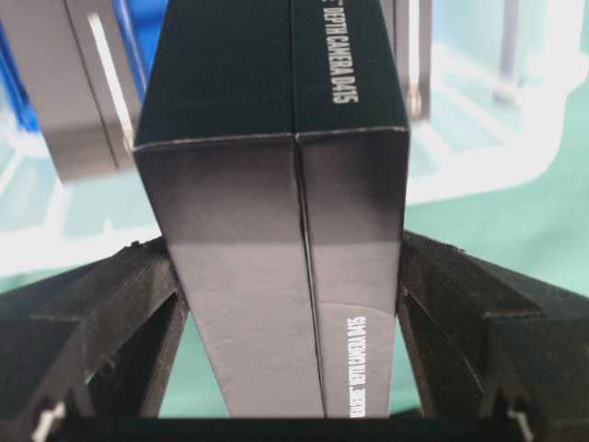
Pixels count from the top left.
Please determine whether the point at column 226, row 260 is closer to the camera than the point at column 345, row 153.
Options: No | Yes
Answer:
No
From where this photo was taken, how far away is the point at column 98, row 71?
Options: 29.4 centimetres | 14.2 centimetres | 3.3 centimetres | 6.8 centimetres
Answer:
29.4 centimetres
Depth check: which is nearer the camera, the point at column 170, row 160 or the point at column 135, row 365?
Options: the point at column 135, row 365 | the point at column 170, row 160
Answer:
the point at column 170, row 160
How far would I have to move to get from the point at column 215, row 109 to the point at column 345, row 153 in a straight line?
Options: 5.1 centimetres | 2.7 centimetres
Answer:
2.7 centimetres
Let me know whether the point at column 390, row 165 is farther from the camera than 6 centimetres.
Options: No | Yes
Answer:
Yes
